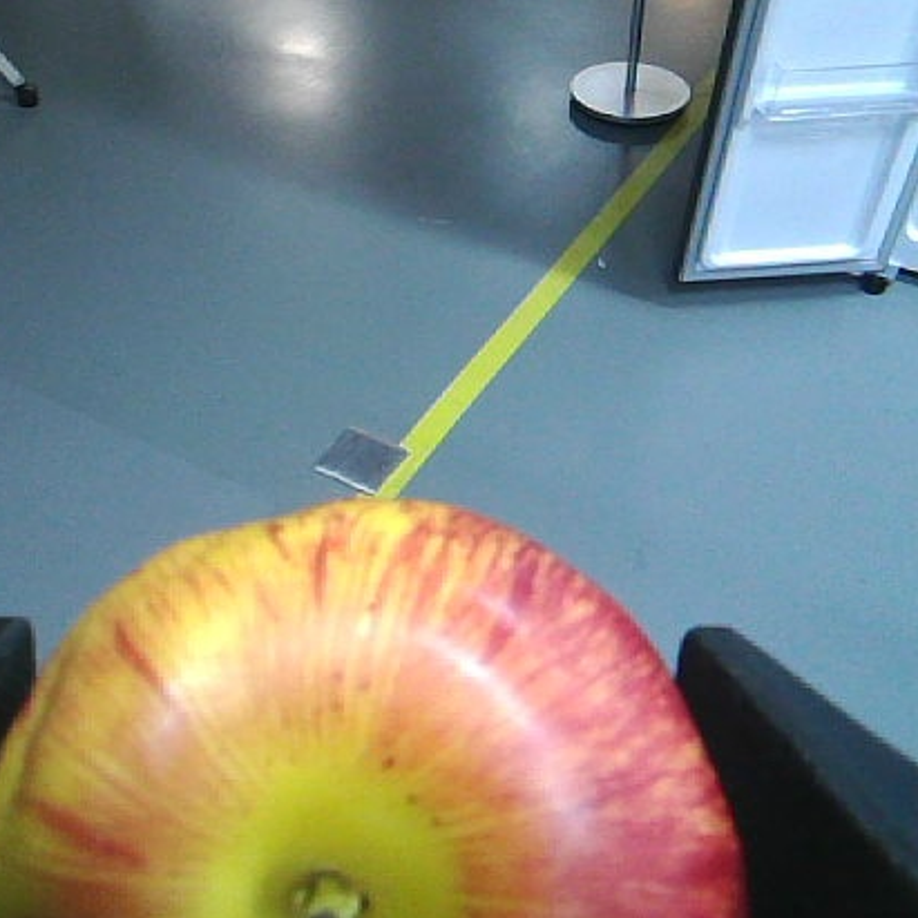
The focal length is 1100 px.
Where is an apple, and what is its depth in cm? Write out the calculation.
Position in the image: (356, 751)
Edge pixels: (3, 749), (702, 749)
Size in pixels = 702 - 3 = 699 px
Real size ≈ 6.2 cm
Distance = focal length × real size / size in pixels = 1100 × 6.2 / 699 = 9.8 cm
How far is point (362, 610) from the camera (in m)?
0.096
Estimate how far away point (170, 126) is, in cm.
259.1
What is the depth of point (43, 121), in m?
2.619
